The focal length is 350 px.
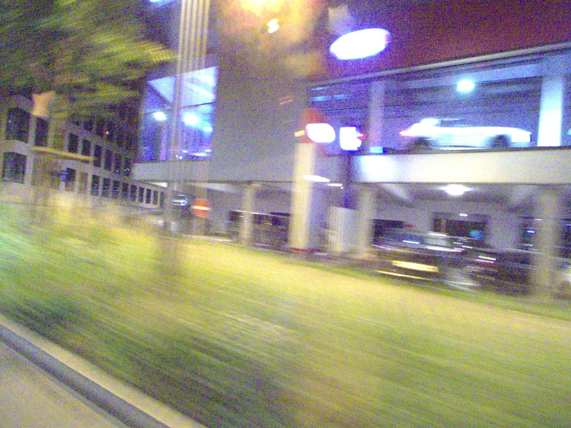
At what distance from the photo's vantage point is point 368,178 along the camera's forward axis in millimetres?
13259

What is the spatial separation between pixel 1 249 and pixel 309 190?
6813 millimetres

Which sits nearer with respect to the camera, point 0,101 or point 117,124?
point 0,101

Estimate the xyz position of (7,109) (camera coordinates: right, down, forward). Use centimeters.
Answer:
(-2249, -815, 2998)

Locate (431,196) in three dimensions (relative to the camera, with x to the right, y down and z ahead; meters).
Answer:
(8.83, -1.01, 20.81)

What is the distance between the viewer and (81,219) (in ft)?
22.5

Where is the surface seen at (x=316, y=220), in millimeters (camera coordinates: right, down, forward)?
(935, 188, 10434)

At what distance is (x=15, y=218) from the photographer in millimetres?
7698

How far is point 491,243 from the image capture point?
21.5 metres

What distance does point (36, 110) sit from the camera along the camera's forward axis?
3144 cm

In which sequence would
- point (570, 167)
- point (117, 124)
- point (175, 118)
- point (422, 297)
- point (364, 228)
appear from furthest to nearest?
point (117, 124) → point (364, 228) → point (570, 167) → point (422, 297) → point (175, 118)

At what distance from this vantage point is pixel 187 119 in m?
4.46

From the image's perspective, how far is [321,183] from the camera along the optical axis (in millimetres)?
10572

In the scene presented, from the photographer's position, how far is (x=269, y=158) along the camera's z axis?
16.0 meters

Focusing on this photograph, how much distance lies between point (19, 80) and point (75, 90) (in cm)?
82

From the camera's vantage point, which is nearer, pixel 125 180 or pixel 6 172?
pixel 6 172

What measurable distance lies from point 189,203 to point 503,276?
1228 inches

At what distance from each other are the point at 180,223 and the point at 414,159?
10.0 meters

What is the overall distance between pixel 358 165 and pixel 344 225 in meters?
2.68

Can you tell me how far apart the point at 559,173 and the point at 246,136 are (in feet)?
40.4

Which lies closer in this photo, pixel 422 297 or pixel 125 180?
pixel 422 297

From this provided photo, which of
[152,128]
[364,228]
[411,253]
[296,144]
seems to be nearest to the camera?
[411,253]

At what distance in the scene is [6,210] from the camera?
8.66 meters
